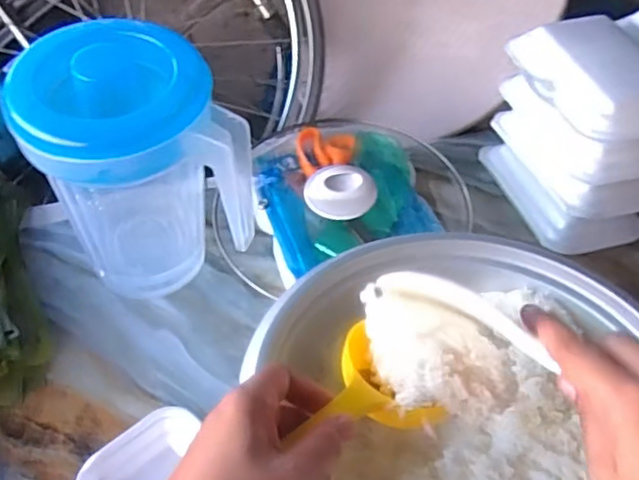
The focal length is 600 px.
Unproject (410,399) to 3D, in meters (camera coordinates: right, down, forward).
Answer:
(0.049, 0.090, 0.340)

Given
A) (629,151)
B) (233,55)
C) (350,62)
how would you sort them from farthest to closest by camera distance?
(233,55), (350,62), (629,151)

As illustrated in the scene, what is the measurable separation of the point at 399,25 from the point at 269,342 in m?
0.664

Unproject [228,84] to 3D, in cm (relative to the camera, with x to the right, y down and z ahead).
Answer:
(-17.3, -28.0, 112.1)

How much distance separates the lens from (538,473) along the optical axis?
417 millimetres

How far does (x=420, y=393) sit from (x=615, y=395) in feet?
0.309

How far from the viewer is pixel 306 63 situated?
0.879 m

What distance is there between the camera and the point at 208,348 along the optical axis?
60.1 cm

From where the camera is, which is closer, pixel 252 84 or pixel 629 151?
pixel 629 151

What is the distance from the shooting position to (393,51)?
0.941 metres

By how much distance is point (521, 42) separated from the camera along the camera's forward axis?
2.149 ft

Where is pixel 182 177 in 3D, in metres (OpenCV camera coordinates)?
(-0.129, -0.057, 0.553)

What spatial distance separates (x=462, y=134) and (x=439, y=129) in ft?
0.106

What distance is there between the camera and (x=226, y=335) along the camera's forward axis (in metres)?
0.615

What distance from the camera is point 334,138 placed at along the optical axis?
2.337ft

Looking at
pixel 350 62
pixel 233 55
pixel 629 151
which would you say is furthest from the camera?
pixel 233 55

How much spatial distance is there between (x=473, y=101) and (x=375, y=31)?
0.224 m

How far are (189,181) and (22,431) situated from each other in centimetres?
28.3

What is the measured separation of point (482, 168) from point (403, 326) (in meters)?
0.456

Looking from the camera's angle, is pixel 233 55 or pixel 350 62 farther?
pixel 233 55

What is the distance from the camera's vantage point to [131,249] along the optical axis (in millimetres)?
590

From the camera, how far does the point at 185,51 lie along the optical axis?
20.31 inches
